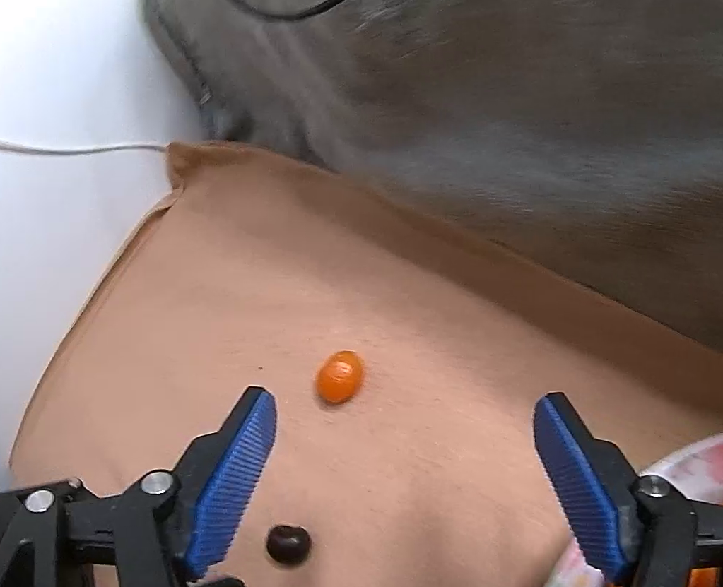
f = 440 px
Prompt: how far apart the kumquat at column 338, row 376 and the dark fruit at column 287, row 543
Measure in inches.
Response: Approx. 3.7 inches

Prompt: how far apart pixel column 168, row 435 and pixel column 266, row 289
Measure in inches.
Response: Approx. 4.9 inches

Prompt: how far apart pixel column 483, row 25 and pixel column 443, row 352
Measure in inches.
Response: Approx. 6.3 inches

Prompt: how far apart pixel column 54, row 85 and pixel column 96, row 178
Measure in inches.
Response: Approx. 3.8 inches

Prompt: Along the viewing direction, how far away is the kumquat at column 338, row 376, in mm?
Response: Approx. 227 millimetres

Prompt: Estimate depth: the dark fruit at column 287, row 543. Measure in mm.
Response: Approx. 199 millimetres

